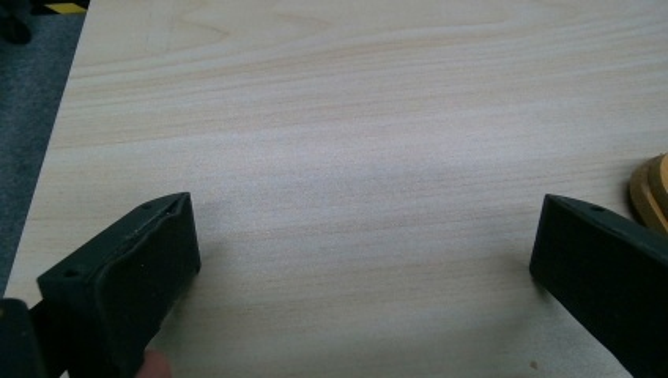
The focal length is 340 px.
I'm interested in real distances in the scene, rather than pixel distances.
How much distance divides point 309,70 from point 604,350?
0.405ft

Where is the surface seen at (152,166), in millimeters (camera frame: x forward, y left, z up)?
(111, 59, 8)

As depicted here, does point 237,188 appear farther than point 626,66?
No

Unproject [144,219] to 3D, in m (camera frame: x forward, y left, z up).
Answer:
(0.069, 0.038, -0.006)

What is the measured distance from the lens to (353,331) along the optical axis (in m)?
0.089

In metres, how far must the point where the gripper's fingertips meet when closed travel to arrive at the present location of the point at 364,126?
0.029

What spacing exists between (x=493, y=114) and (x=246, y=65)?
0.092 metres

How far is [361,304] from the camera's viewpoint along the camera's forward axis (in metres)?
0.092

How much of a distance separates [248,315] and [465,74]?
0.365 feet

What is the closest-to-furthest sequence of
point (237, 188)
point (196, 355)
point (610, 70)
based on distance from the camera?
point (196, 355), point (237, 188), point (610, 70)

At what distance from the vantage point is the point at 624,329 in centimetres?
6.2

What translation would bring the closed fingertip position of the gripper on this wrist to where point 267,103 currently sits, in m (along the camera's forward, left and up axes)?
(0.008, 0.033, 0.038)

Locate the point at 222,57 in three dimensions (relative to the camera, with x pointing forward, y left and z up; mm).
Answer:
(132, 43, 51)

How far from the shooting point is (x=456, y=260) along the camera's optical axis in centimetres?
9.7

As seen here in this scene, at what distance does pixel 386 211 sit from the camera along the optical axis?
0.103 m

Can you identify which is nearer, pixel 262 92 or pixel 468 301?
pixel 468 301

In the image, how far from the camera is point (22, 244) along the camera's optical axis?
99 millimetres

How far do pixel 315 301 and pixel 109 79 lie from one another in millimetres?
113

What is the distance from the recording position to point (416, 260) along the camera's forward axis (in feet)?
0.317

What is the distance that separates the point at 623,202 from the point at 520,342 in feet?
0.185

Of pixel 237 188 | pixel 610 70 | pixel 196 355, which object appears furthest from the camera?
pixel 610 70

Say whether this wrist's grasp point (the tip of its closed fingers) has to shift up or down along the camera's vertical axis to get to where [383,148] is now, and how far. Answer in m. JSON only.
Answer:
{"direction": "up", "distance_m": 0.021}

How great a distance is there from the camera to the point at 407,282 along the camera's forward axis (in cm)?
9.4

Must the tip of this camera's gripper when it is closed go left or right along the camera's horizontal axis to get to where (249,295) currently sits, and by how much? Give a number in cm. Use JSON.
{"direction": "left", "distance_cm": 3.3}

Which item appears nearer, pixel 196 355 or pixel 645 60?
pixel 196 355

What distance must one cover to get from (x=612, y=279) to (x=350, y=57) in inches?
4.19

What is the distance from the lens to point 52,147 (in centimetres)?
11.4
